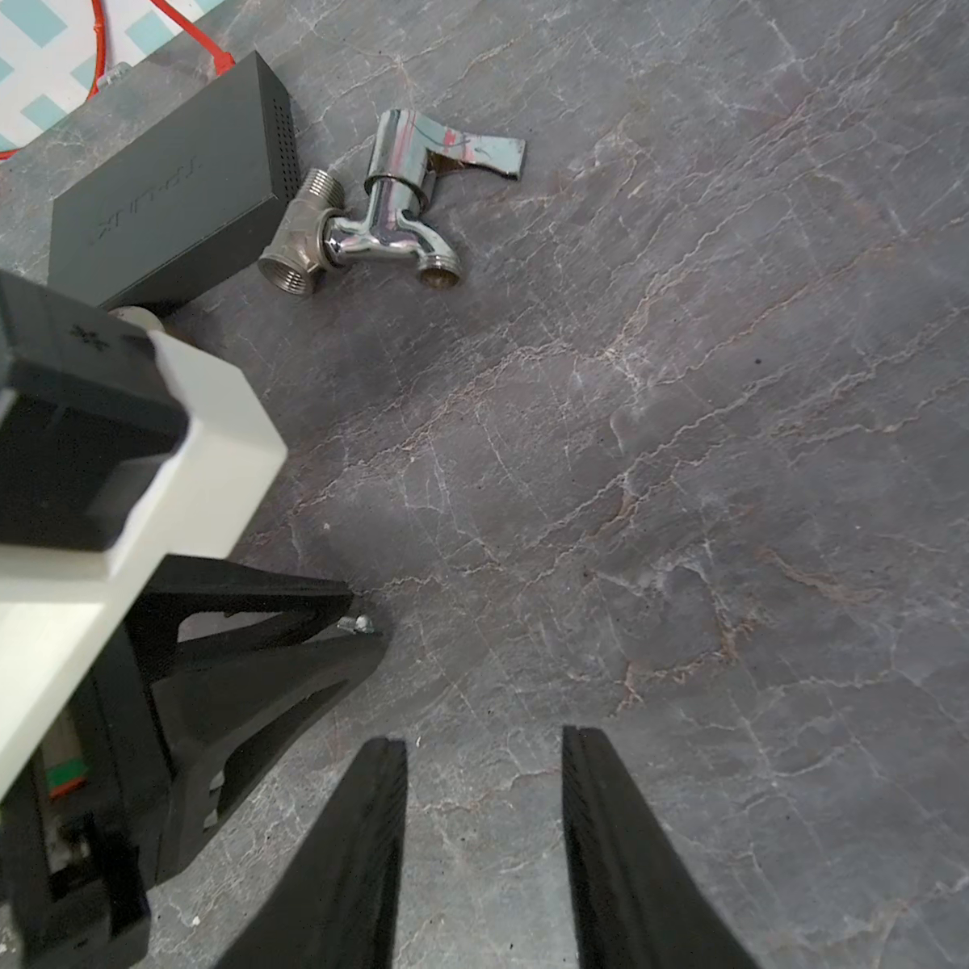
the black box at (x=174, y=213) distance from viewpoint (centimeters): 28.7
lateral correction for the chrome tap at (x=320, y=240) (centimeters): left: 7.5
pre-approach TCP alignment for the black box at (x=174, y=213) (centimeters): left: 16.6, up: 7.2
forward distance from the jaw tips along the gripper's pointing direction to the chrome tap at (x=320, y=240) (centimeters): 19.6
